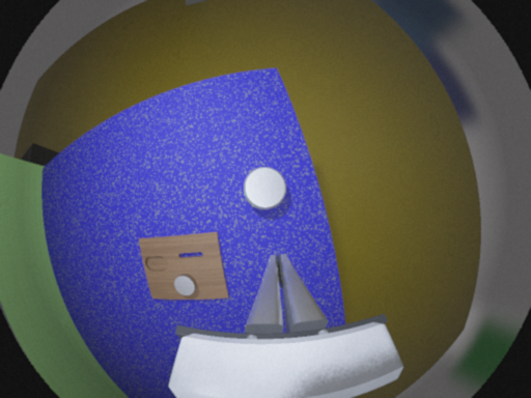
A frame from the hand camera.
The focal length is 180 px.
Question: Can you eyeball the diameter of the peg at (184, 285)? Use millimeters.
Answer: Around 47 mm

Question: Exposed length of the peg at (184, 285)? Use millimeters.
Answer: Around 17 mm

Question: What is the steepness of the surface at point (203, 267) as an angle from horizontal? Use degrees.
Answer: Around 0°

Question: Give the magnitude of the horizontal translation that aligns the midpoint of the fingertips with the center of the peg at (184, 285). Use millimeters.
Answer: Around 203 mm

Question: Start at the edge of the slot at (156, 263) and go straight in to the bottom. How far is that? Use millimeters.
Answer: Around 8 mm

